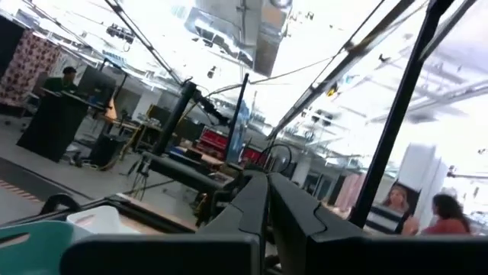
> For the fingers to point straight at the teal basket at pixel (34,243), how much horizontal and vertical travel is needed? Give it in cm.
left 33.3 / down 22.0
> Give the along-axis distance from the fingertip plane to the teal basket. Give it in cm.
19.9
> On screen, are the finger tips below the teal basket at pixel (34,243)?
no
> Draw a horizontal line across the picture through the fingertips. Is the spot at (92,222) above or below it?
below
